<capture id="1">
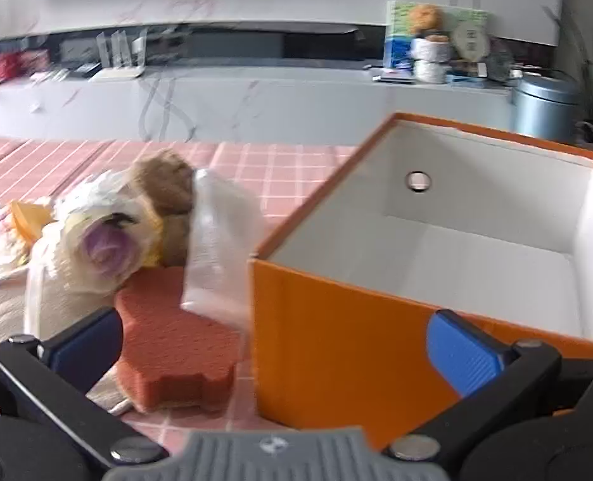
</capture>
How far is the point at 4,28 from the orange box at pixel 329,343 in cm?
224.0 cm
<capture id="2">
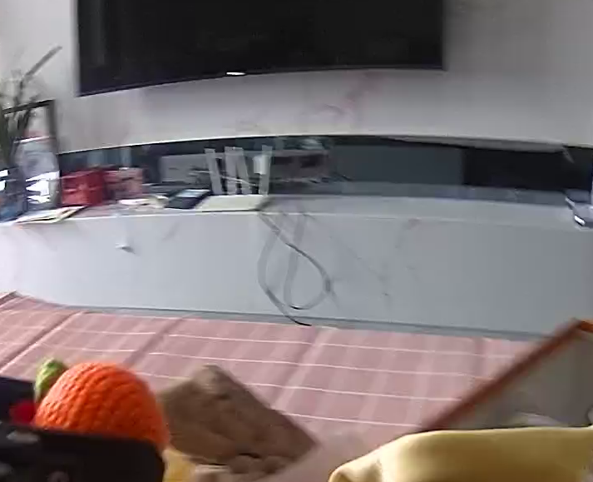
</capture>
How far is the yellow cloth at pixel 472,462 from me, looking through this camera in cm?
12.7 cm
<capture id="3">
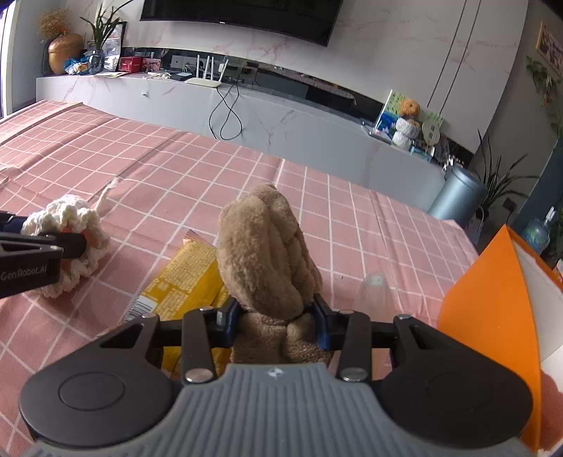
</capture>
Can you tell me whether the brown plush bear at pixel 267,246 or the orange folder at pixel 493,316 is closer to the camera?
the brown plush bear
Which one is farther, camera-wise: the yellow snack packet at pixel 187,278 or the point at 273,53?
the point at 273,53
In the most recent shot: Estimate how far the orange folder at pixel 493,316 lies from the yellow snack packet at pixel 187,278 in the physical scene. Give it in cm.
21.5 cm
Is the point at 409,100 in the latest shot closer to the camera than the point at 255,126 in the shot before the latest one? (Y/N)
Y
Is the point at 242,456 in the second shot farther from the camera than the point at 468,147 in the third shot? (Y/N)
N
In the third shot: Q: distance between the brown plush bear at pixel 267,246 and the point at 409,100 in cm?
156.3 cm
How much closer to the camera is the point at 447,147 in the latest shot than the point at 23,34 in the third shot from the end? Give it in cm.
37.8 cm
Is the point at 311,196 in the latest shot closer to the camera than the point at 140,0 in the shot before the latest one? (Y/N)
Y
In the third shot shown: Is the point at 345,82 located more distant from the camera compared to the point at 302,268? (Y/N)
Y
